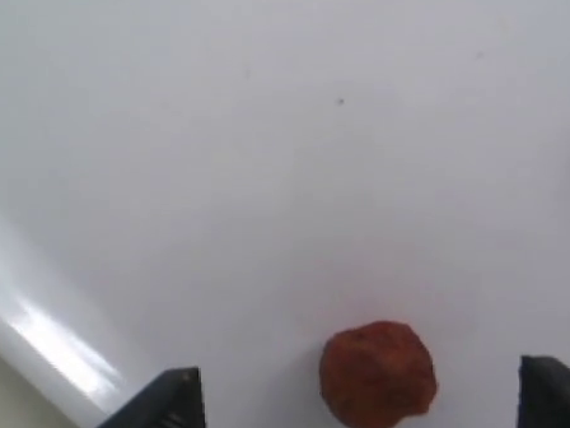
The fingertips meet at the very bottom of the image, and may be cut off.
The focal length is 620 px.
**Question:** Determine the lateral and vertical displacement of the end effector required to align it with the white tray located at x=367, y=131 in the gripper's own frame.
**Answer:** Right by 0.002 m / up by 0.046 m

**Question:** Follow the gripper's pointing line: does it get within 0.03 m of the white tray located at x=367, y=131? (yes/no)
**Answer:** No

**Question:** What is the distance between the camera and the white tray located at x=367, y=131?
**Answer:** 0.137 m

